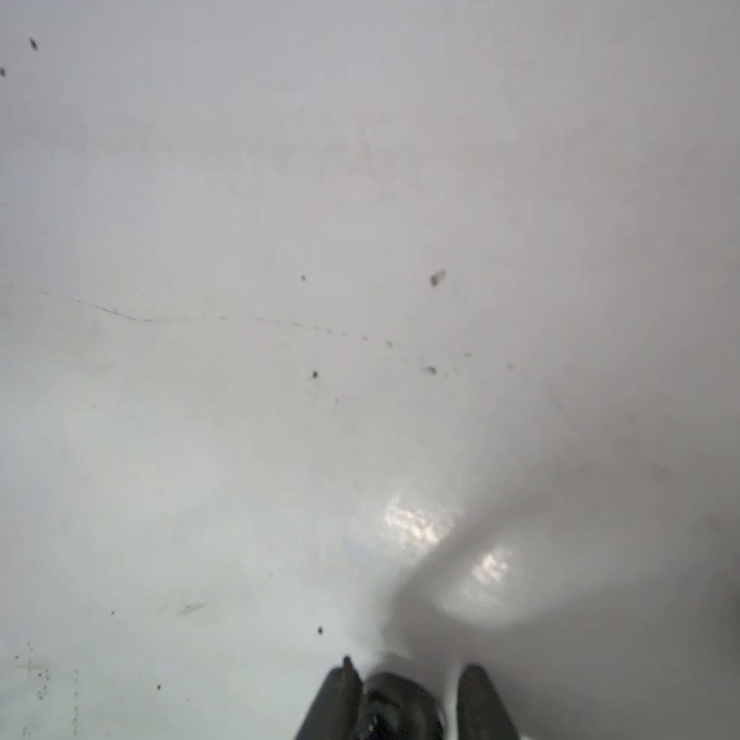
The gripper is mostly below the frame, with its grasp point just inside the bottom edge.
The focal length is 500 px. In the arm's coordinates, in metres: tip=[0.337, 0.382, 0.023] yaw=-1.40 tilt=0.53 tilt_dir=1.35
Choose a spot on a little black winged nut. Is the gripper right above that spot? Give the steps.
Little black winged nut: pixel (403, 733)
Spot straight below the gripper: (417, 663)
Error right in the picture ≈ 0.000 m
Error up in the picture ≈ -0.012 m
Picture right, in the arm's axes = (cos(yaw), sin(yaw)) = (cos(-1.40), sin(-1.40)) = (0.170, -0.985)
Picture up, in the arm's axes = (-sin(yaw), cos(yaw)) = (0.985, 0.170)
Move = error right × picture right + error up × picture up = 0.000 × (0.170, -0.985) + (-0.012) × (0.985, 0.170) = (-0.012, -0.002) m
Goal = tip + move = (0.337, 0.382) + (-0.012, -0.002) = (0.325, 0.380) m
Distance to move = √((-0.012)² + (-0.002)²) = 0.012 m
Lined up (within 0.02 m)? 0.012 < 0.02, so yes
